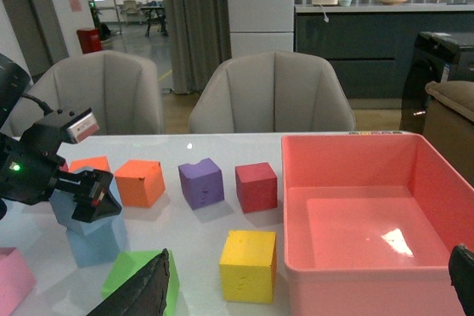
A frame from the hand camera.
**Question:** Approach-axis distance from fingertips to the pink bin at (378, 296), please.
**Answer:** 154mm.

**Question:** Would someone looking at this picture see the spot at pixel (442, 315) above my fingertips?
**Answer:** No.

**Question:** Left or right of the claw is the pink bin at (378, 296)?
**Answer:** Right.

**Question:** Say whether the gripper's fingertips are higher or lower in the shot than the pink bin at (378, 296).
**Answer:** Higher.

